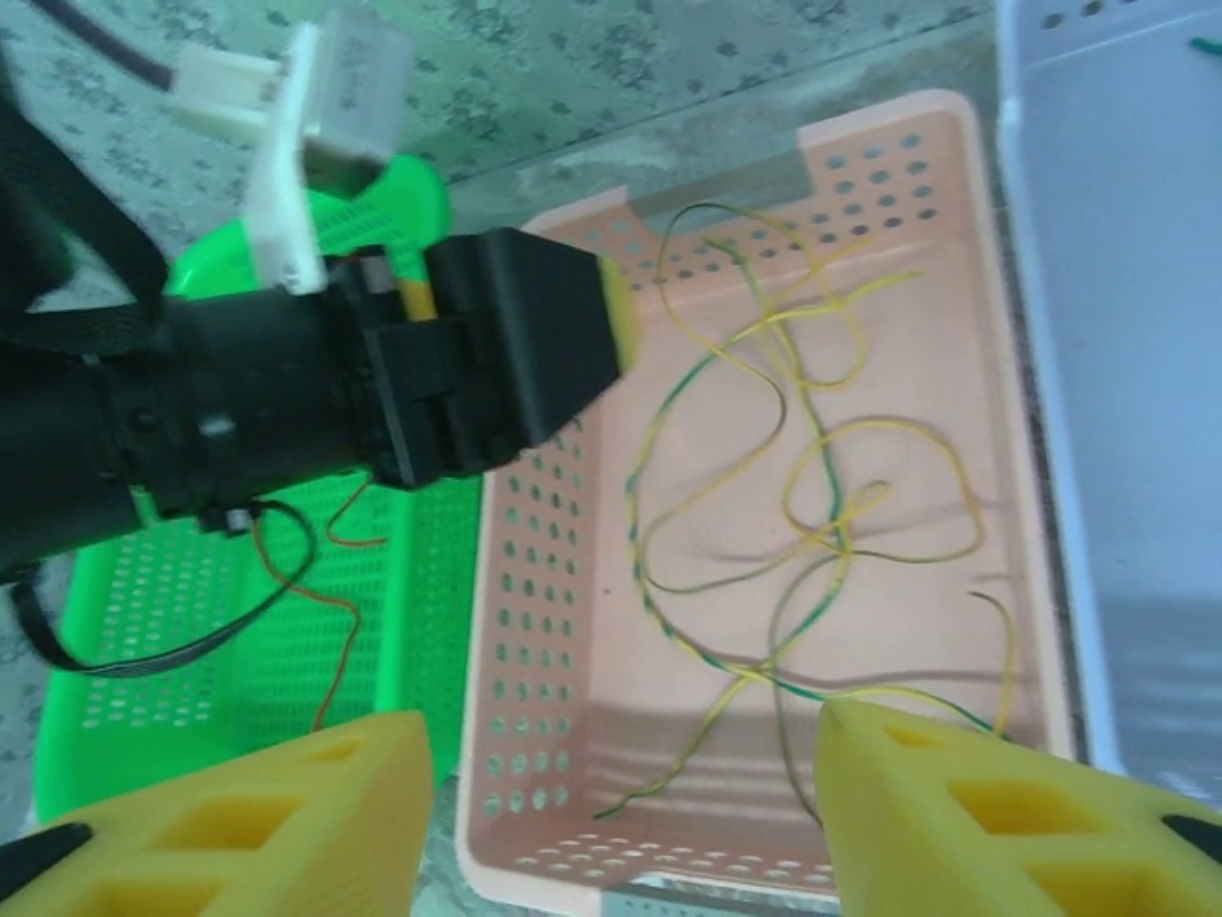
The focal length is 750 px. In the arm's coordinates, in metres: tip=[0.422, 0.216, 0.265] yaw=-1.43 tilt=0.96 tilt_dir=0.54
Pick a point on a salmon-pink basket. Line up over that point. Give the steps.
Salmon-pink basket: at (587, 702)
Where the gripper would land: (926, 762)
Error right in the picture ≈ -0.148 m
Error up in the picture ≈ 0.031 m
Picture right, in the arm's axes = (cos(yaw), sin(yaw)) = (cos(-1.43), sin(-1.43)) = (0.140, -0.990)
Picture up, in the arm's axes = (-sin(yaw), cos(yaw)) = (0.990, 0.140)
Move = error right · picture right + error up · picture up = -0.148 · (0.140, -0.990) + 0.031 · (0.990, 0.140) = (0.010, 0.151) m
Goal = tip + move = (0.422, 0.216) + (0.010, 0.151) = (0.432, 0.367) m
Distance to move = √(0.010² + 0.151²) = 0.151 m
Lined up before the move (within 0.02 m)? 0.151 ≥ 0.02, so no
